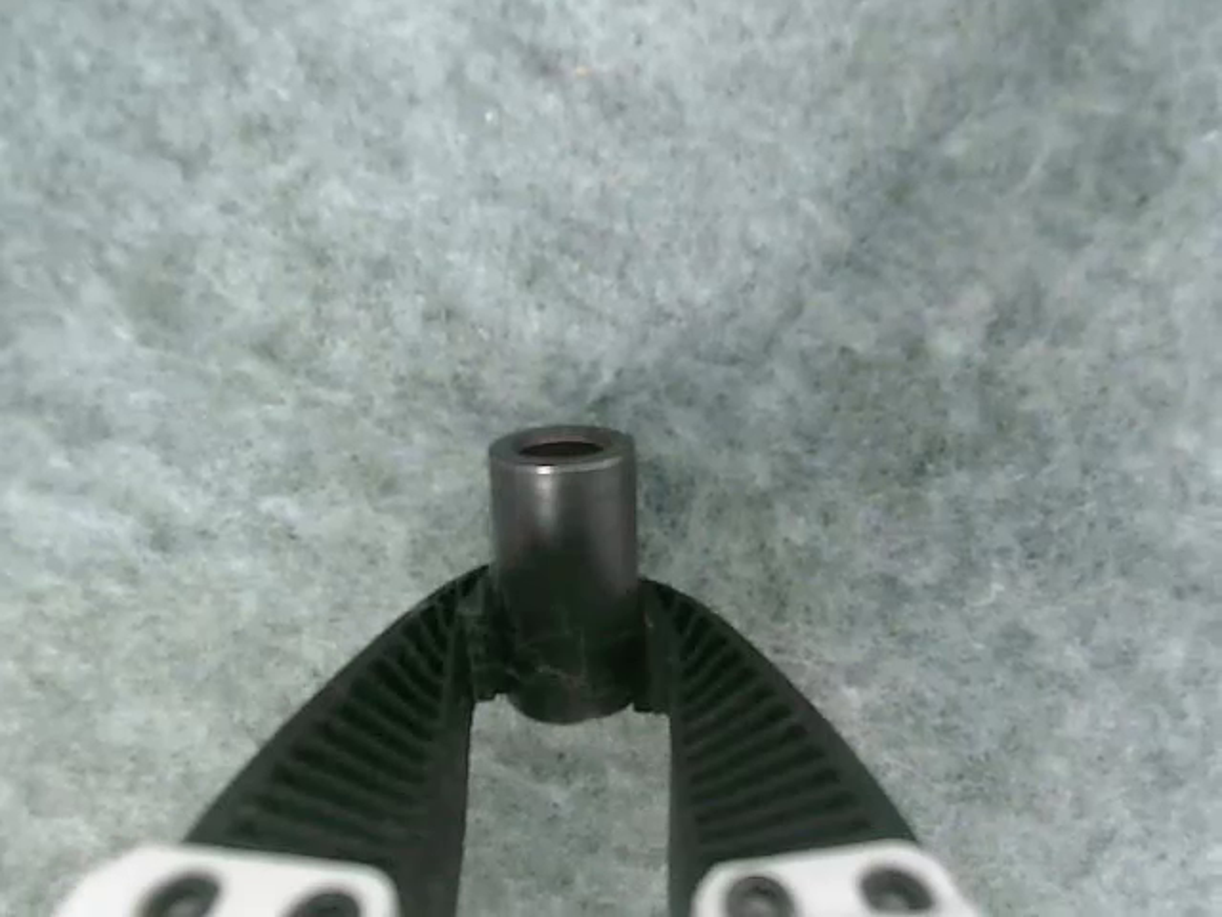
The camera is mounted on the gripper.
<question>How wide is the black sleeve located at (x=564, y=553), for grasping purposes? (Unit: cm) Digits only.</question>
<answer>1.8</answer>
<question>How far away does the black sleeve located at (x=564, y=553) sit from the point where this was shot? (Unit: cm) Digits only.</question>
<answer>10.4</answer>
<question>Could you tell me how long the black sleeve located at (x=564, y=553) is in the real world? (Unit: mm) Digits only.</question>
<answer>38</answer>
